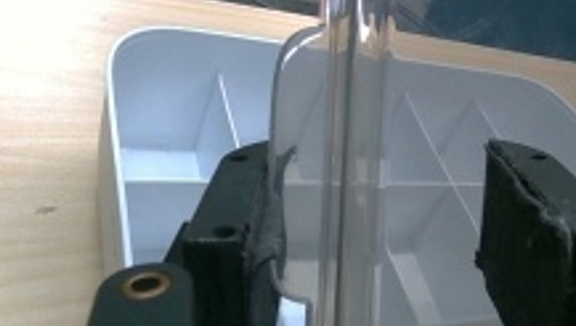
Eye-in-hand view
[INFO] point x=70, y=64 depth from viewpoint: 35.9 cm
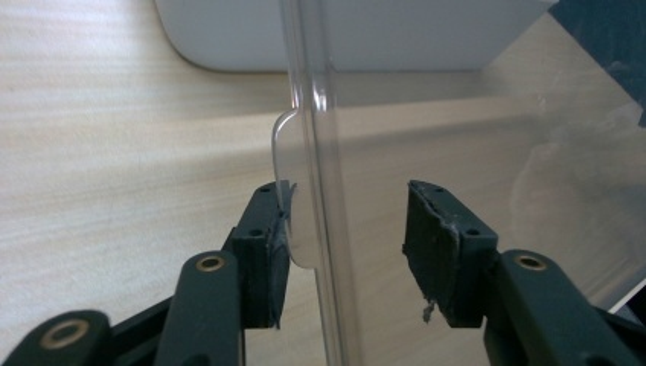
[INFO] point x=372, y=273 depth from viewpoint: 16.5 cm
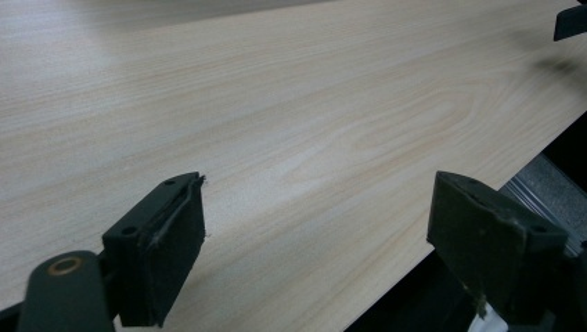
[INFO] point x=190, y=212 depth from viewpoint: 8.5 cm
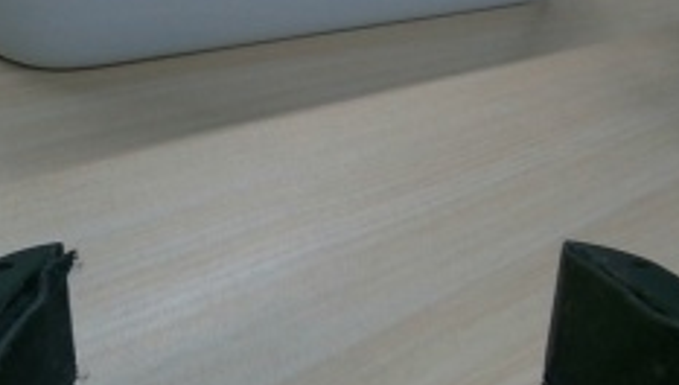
[INFO] point x=310, y=205 depth from viewpoint: 19.5 cm
